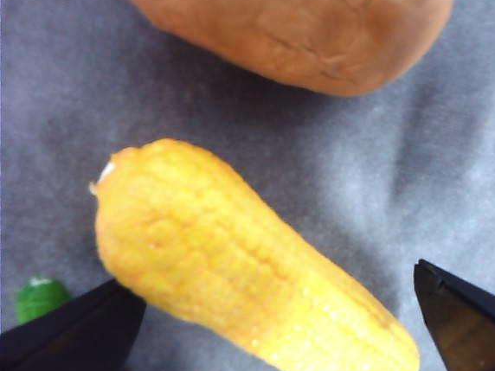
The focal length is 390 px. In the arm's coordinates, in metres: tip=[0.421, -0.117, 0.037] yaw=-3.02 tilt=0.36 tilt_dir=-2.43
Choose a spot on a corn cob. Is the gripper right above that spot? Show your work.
Corn cob: pixel (243, 273)
Where the gripper would land: (283, 274)
Offset right in the image ≈ -0.017 m
Offset up in the image ≈ 0.008 m
Image right, in the arm's axes = (cos(yaw), sin(yaw)) = (cos(-3.02), sin(-3.02)) = (-0.993, -0.121)
Image up, in the arm's axes = (-sin(yaw), cos(yaw)) = (0.121, -0.993)
Move = offset right · image right + offset up · image up = -0.017 · (-0.993, -0.121) + 0.008 · (0.121, -0.993) = (0.018, -0.006) m
Goal = tip + move = (0.421, -0.117) + (0.018, -0.006) = (0.439, -0.123) m
Distance to move = √(0.018² + (-0.006)²) = 0.019 m
Lined up (within 0.02 m)? 0.019 < 0.02, so yes
